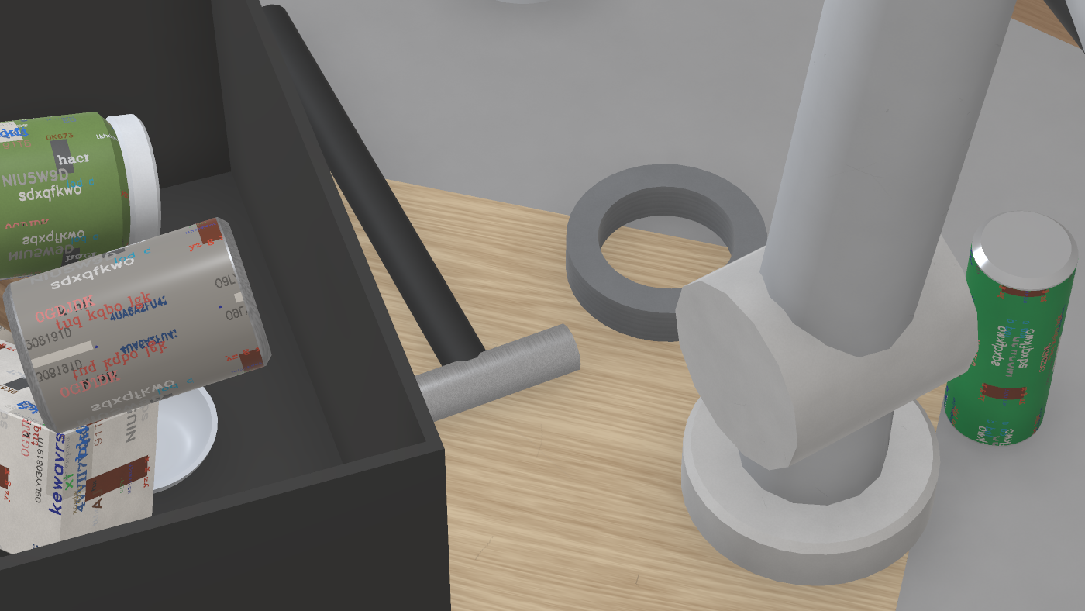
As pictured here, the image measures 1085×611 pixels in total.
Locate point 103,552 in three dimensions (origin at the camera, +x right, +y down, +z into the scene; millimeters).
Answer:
(-184, 103, 1177)

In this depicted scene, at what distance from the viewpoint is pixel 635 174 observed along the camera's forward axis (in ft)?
5.182

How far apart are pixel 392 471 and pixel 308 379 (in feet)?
1.028

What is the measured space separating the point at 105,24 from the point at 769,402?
0.427 m

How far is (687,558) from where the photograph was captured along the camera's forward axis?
1.436 meters

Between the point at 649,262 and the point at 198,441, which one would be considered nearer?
the point at 198,441

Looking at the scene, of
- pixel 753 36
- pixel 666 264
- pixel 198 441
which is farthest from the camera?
pixel 753 36

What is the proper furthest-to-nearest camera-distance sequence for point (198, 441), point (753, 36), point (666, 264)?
point (753, 36) > point (666, 264) > point (198, 441)

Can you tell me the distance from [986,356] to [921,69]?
1.041 feet

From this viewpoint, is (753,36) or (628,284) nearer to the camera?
(628,284)

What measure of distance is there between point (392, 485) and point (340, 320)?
163 millimetres

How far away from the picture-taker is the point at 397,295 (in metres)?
1.552

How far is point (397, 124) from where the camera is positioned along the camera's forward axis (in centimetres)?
164.0

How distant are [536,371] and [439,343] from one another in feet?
0.180

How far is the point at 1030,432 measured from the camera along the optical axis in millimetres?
1479

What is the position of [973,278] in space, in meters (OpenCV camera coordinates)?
(0.216, -0.013, 1.406)

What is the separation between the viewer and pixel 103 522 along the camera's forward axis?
1365 mm

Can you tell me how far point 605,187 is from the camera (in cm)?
157.3

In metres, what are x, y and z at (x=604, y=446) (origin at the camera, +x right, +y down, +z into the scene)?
(0.033, 0.074, 1.484)

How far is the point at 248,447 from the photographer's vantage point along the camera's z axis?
147.9cm

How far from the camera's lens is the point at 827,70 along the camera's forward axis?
118.0 centimetres

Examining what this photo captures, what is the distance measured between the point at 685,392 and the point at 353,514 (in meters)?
0.334
